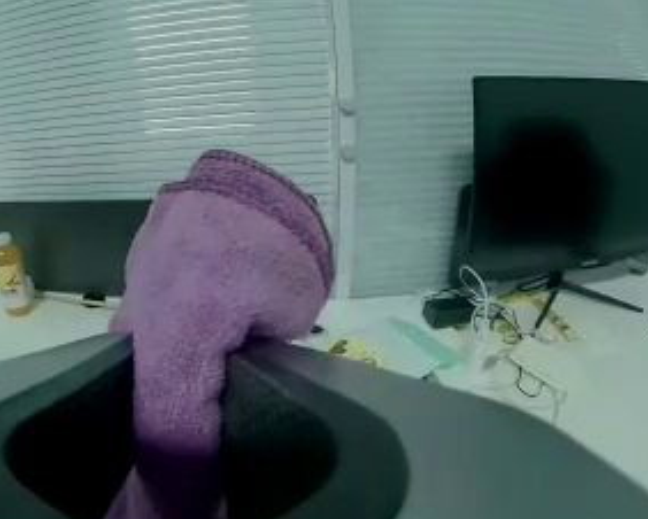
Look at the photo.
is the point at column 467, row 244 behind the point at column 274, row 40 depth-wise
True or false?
True

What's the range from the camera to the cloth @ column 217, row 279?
Somewhere near 9.3cm.

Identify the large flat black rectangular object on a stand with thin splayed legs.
It is a monitor with a dark screen.

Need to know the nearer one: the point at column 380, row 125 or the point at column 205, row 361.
Closer: the point at column 205, row 361

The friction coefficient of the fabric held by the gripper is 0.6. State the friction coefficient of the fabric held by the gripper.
The friction coefficient of the fabric is 0.6.

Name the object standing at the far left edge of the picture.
It is a bottle with a white cap and orange-yellow contents.

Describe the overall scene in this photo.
A gripper holds up a bunched purple cloth in front of a white work surface. Behind it are windows with closed horizontal blinds, a dark monitor on a stand and a tangle of white cables. A bottle of orange-yellow liquid stands at the left edge.

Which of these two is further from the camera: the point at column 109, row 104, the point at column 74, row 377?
The point at column 109, row 104 is further.

